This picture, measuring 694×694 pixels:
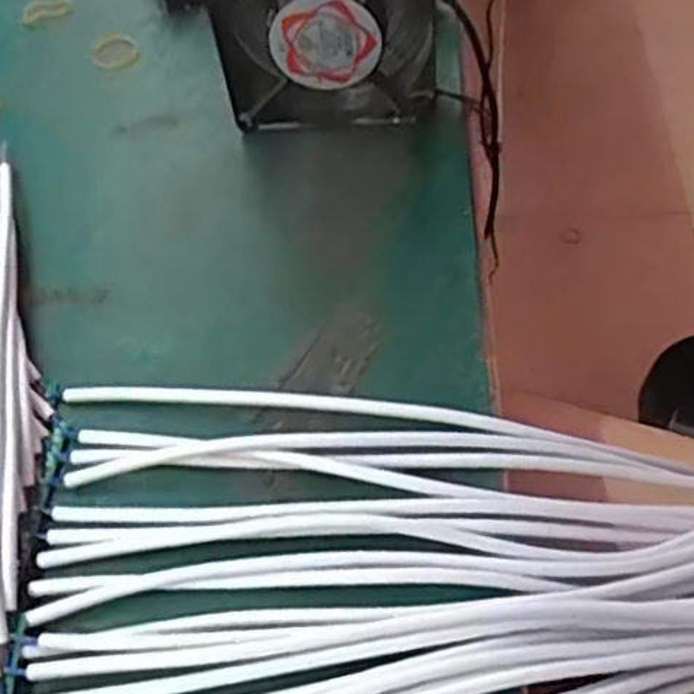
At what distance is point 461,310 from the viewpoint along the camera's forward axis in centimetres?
44.2

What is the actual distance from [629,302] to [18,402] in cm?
151.2

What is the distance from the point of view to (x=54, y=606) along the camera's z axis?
1.188 ft

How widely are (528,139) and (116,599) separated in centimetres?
146.4

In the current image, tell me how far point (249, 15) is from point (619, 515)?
35.3cm

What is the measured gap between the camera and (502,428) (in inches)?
15.59

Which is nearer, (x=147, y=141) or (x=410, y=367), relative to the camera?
(x=410, y=367)

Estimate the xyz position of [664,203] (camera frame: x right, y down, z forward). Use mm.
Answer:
(592, -268, 1634)

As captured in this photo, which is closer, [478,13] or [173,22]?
[173,22]

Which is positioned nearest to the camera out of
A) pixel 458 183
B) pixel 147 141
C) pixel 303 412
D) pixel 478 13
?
pixel 303 412

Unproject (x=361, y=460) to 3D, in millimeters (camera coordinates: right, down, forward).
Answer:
(6, 50, 383)

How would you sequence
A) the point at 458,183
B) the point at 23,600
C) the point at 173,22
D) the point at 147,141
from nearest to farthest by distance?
the point at 23,600 < the point at 458,183 < the point at 147,141 < the point at 173,22

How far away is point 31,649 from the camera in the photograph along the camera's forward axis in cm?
34.8

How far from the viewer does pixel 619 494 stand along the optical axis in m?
0.394

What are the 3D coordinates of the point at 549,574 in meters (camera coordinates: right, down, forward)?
(0.083, 0.093, 0.358)

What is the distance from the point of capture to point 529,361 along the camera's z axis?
1.840 m

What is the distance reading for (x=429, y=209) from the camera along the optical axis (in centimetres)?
47.8

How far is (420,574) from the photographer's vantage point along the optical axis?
355 mm

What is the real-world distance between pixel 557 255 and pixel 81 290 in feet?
4.518

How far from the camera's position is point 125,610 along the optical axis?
360mm

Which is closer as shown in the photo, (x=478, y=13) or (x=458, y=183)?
(x=458, y=183)

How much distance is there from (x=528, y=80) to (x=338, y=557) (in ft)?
4.844
